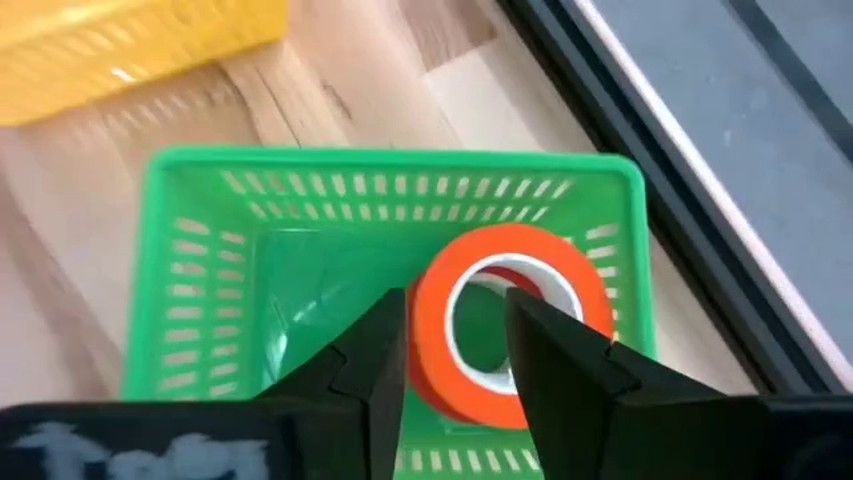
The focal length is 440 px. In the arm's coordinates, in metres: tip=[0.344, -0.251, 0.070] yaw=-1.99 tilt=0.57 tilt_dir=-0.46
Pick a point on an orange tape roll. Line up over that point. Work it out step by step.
Orange tape roll: pixel (511, 276)
Spot straight below the gripper: (459, 314)
Gap right in the picture ≈ 0.021 m
Gap up in the picture ≈ 0.015 m
Picture right, in the arm's axes = (cos(yaw), sin(yaw)) = (cos(-1.99), sin(-1.99)) = (-0.407, -0.913)
Picture up, in the arm's axes = (-sin(yaw), cos(yaw)) = (0.913, -0.407)
Move = gap right × picture right + gap up × picture up = 0.021 × (-0.407, -0.913) + 0.015 × (0.913, -0.407) = (0.005, -0.025) m
Goal = tip + move = (0.344, -0.251) + (0.005, -0.025) = (0.349, -0.276) m
Distance to move = √(0.005² + (-0.025)²) = 0.025 m
Lined up before the move (within 0.02 m)? 0.025 ≥ 0.02, so no
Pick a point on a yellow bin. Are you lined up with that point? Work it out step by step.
Yellow bin: pixel (120, 39)
Spot straight below the gripper: (459, 314)
Gap right in the picture ≈ -0.120 m
Gap up in the picture ≈ 0.097 m
Picture right, in the arm's axes = (cos(yaw), sin(yaw)) = (cos(-1.99), sin(-1.99)) = (-0.407, -0.913)
Picture up, in the arm's axes = (-sin(yaw), cos(yaw)) = (0.913, -0.407)
Move = gap right × picture right + gap up × picture up = -0.120 × (-0.407, -0.913) + 0.097 × (0.913, -0.407) = (0.137, 0.070) m
Goal = tip + move = (0.344, -0.251) + (0.137, 0.070) = (0.481, -0.181) m
Distance to move = √(0.137² + 0.070²) = 0.154 m
Lined up (within 0.02 m)? 0.154 ≥ 0.02, so no
